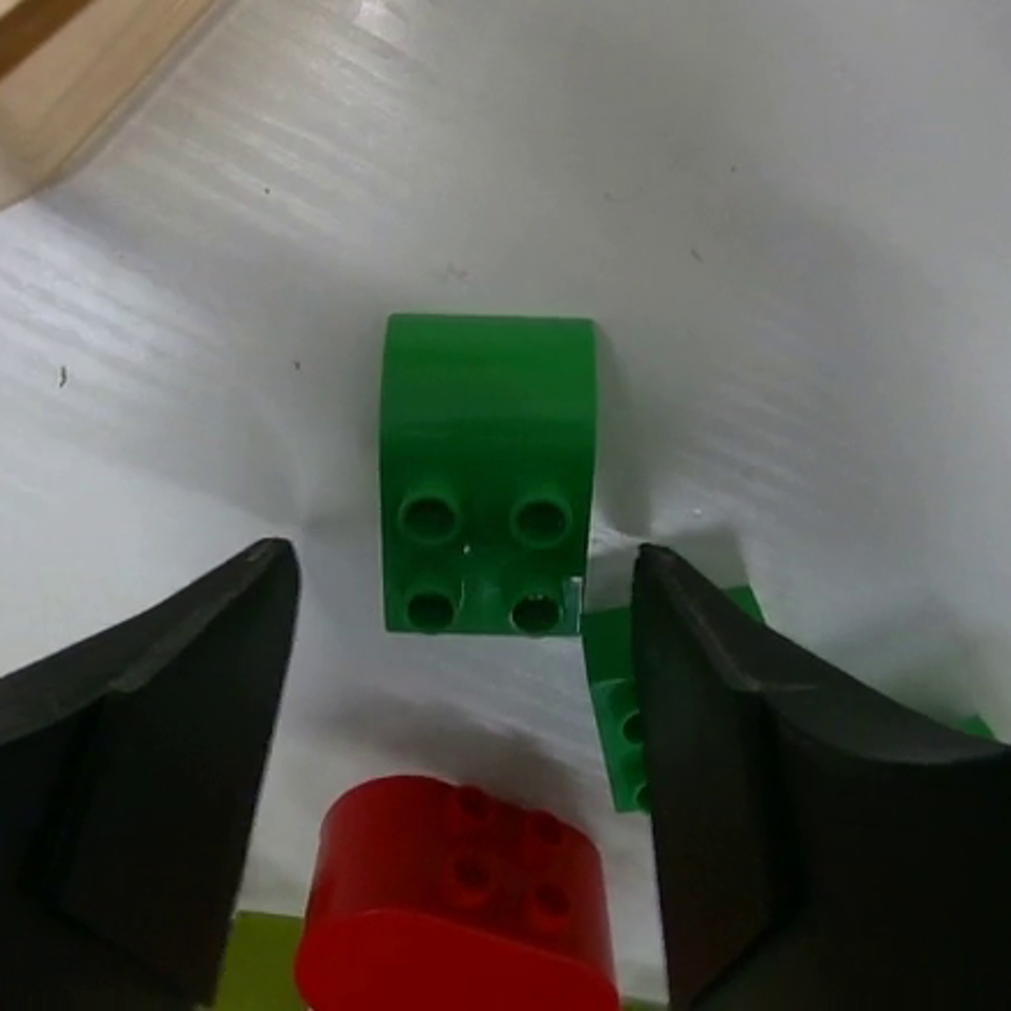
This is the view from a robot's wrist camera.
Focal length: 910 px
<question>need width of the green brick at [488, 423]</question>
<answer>about 3.1cm</answer>
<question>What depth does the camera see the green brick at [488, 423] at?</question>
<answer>about 13.0cm</answer>
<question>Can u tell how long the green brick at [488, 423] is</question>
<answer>about 4.9cm</answer>
